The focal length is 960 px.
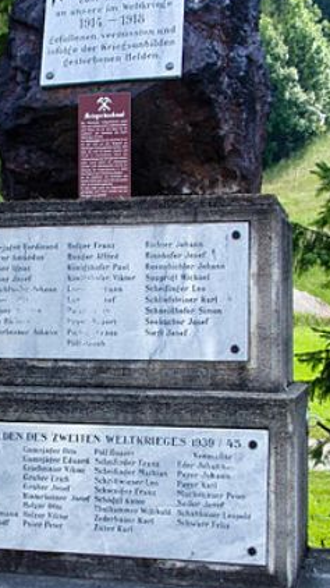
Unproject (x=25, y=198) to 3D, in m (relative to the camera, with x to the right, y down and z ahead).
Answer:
(-0.67, -0.45, 4.60)

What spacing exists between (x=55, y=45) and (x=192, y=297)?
55.2 inches

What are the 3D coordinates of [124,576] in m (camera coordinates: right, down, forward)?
(-0.17, 1.17, 3.93)

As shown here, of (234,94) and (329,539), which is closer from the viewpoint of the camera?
(234,94)

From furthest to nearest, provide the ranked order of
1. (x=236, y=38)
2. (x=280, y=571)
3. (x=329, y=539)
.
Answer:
(x=329, y=539)
(x=236, y=38)
(x=280, y=571)

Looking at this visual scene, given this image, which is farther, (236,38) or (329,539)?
(329,539)

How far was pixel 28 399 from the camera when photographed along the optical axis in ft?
13.3

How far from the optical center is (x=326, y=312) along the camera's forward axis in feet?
98.3

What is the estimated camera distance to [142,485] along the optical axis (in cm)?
392

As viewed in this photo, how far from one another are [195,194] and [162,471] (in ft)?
4.19

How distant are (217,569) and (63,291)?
4.43 ft

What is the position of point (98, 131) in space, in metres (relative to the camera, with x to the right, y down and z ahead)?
(-0.30, -0.73, 4.37)

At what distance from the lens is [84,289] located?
418cm

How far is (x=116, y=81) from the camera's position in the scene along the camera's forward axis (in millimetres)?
4405

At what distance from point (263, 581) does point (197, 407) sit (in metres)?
0.74

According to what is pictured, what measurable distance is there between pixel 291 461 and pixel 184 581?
0.66 m

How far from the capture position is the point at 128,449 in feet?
12.9

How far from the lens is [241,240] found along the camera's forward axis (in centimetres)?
402

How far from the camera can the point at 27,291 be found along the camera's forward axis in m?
4.25

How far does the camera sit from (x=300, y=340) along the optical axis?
76.6 feet

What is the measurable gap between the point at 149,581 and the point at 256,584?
0.44 metres

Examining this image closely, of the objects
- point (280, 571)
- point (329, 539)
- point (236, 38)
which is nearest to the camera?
point (280, 571)
